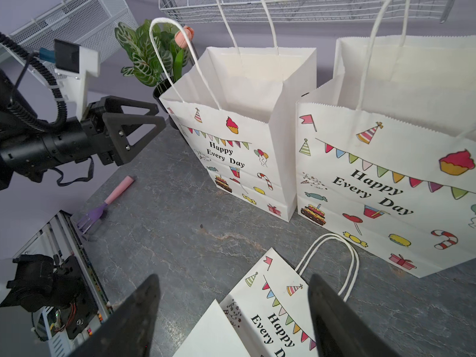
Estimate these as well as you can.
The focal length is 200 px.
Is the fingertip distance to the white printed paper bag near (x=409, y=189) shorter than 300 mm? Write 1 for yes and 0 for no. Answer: 1
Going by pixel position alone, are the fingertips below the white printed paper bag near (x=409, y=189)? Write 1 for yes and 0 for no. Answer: 1
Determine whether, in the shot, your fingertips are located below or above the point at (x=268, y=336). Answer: above
